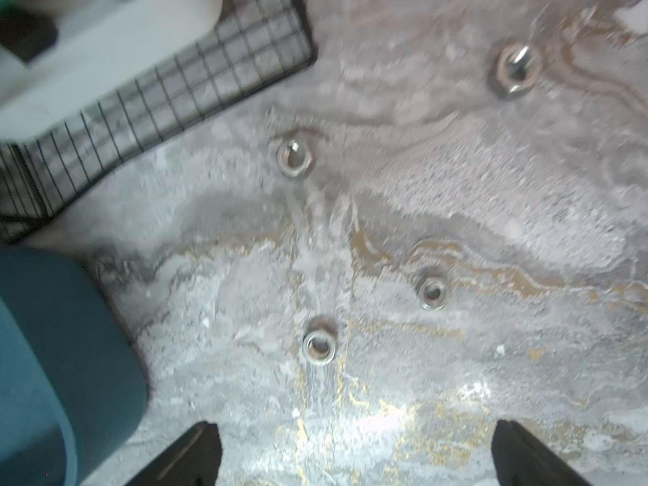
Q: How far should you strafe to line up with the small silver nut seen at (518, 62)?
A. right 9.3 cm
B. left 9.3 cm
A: A
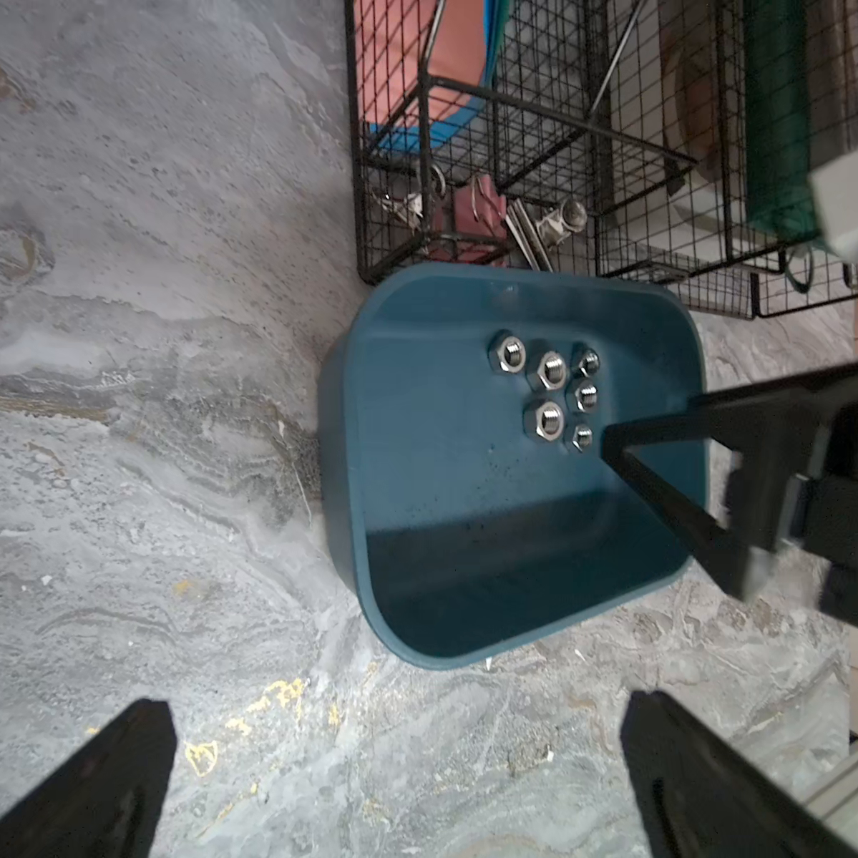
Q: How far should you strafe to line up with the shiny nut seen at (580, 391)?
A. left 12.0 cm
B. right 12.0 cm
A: B
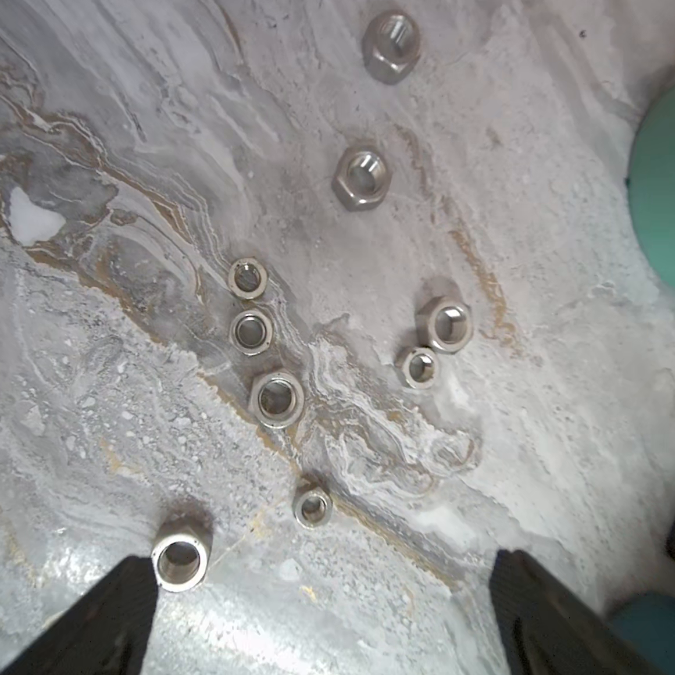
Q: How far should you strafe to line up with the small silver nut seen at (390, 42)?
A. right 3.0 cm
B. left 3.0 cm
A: A
